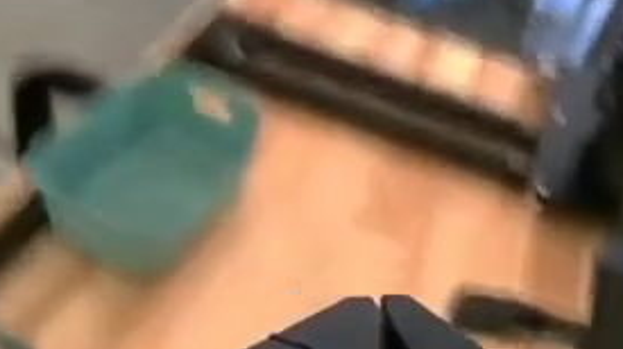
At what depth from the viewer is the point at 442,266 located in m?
0.533

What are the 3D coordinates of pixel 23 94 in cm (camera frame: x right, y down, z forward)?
(-22.0, -6.1, 56.2)

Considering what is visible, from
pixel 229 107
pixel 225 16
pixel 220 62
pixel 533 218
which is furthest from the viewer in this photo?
pixel 225 16

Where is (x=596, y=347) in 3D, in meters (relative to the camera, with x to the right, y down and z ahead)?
(0.114, 0.069, 0.289)

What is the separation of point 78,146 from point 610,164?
15.96 inches

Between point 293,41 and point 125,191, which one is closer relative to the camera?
point 125,191

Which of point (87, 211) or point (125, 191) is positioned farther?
point (125, 191)

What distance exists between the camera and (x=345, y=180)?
58.3 centimetres

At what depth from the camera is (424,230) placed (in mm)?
556

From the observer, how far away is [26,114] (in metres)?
0.573

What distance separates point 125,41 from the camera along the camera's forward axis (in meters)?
2.124

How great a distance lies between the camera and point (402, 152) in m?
0.619

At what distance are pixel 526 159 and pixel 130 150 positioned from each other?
1.059ft

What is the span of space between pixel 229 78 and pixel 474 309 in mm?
380

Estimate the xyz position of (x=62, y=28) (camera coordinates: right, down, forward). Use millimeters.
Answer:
(-717, -419, 2121)

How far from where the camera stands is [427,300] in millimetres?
507

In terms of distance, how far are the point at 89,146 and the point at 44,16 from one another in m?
1.810

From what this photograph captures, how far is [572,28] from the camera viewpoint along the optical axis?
2.467 m

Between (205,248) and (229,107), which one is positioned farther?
(229,107)

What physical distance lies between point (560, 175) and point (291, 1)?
0.336 metres

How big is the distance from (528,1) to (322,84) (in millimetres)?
2058

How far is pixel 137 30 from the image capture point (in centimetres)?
217.1

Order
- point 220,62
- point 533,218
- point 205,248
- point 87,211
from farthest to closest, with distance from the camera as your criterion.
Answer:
point 220,62
point 533,218
point 205,248
point 87,211
